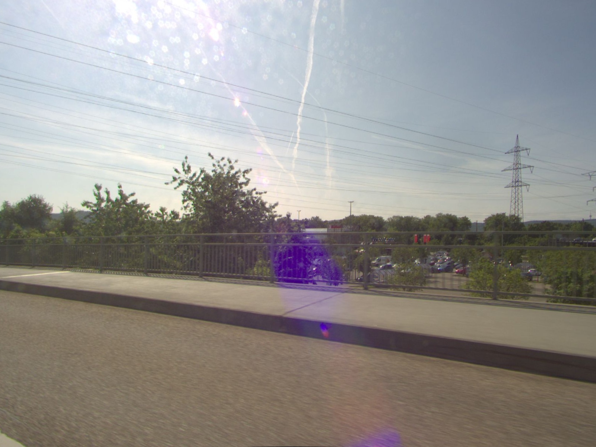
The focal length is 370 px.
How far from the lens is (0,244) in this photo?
823 inches

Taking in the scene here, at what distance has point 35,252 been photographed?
614 inches

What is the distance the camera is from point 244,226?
67.6 feet

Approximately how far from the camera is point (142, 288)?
27.9 ft

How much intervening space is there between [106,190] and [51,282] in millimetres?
14671

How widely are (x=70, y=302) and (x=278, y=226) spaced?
13.4 m

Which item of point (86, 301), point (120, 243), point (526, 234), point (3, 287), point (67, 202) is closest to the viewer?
point (526, 234)

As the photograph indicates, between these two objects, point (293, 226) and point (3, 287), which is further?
point (293, 226)

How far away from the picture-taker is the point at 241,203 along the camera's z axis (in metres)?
22.1

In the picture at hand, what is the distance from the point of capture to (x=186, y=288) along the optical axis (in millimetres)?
8437

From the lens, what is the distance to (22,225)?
2139 centimetres

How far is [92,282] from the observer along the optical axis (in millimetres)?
9585

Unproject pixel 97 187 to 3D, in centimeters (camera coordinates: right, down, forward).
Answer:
(-1235, -215, 2216)

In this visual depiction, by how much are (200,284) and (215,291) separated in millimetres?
1200

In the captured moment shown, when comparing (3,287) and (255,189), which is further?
(255,189)

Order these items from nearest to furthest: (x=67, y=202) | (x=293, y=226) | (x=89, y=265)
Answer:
(x=89, y=265) < (x=293, y=226) < (x=67, y=202)

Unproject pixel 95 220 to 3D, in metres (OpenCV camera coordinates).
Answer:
(-12.23, -0.19, 21.61)

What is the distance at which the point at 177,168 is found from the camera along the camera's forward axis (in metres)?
22.0

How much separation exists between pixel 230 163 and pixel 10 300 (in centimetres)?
1496

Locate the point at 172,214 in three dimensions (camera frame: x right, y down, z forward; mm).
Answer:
(-10581, -734, 30357)

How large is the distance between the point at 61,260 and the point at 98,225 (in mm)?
6586

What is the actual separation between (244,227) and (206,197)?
2674 millimetres

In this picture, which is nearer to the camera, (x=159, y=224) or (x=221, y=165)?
(x=221, y=165)
